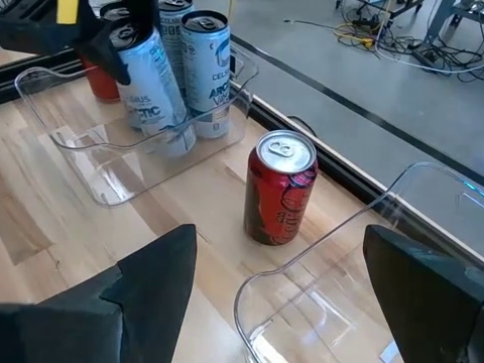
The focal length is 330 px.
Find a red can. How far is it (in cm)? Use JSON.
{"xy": [281, 161], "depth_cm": 28.9}
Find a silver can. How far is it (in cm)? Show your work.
Position in the image: (151, 99)
Endpoints: (122, 19), (163, 130)
Size in the image = sqrt((163 - 122)**2 + (130 - 19)**2) = 118 px
Physical size ~ 12.3 cm
Depth = focal length * physical size / size in the image = 330 * 12.3 / 118 = 34.4 cm
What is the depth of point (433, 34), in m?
2.501
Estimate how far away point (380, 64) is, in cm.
234.1
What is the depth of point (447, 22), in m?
2.707
